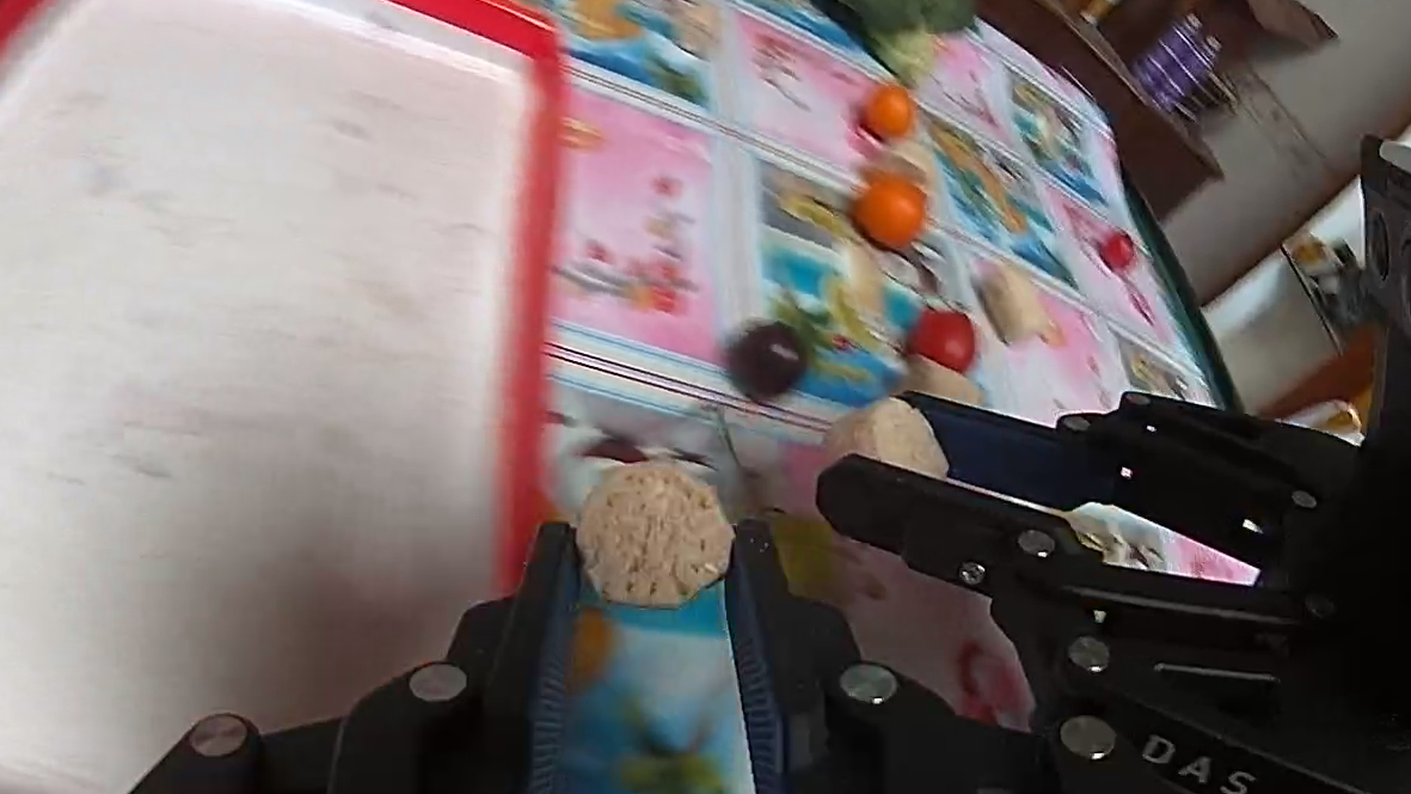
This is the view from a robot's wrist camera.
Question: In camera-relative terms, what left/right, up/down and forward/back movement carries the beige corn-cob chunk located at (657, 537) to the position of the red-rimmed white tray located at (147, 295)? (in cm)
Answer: Left 13.2 cm; up 4.3 cm; forward 5.0 cm

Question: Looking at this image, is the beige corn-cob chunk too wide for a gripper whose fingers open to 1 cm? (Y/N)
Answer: Y

